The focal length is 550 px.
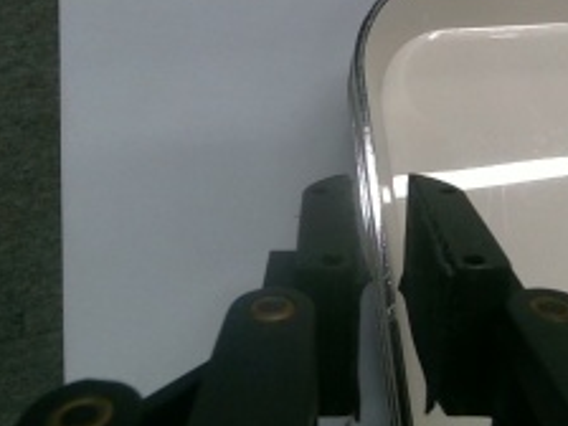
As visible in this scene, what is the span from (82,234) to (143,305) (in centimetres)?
2.5

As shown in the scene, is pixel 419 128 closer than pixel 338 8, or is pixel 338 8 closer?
pixel 419 128

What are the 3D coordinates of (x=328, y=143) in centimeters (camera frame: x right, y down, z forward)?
(1.3, -2.0, 15.4)

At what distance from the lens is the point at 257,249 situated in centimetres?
14.7

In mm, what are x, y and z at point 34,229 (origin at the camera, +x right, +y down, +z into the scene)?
(-355, 22, 814)

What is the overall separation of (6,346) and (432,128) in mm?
788

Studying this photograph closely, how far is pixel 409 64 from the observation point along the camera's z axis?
146 millimetres

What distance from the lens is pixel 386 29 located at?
0.419ft

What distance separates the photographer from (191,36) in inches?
6.38

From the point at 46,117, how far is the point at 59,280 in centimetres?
24.8

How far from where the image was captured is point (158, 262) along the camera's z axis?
5.80 inches

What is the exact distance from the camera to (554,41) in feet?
0.50

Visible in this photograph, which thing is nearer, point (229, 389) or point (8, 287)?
point (229, 389)

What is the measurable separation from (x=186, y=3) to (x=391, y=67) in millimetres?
66

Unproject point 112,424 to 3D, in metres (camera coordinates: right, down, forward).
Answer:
(-0.017, 0.021, 0.058)

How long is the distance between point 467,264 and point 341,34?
4.23 inches

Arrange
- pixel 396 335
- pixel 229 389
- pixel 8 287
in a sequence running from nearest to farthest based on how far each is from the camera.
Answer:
pixel 229 389 < pixel 396 335 < pixel 8 287

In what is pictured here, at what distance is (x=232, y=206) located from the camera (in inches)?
5.91

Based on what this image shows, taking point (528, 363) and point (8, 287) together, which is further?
point (8, 287)

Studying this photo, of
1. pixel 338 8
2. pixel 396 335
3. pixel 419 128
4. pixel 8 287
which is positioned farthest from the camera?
pixel 8 287

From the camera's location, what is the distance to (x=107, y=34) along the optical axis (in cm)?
16.3

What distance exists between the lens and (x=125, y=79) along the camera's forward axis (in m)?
0.16

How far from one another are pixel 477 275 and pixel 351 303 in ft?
0.06
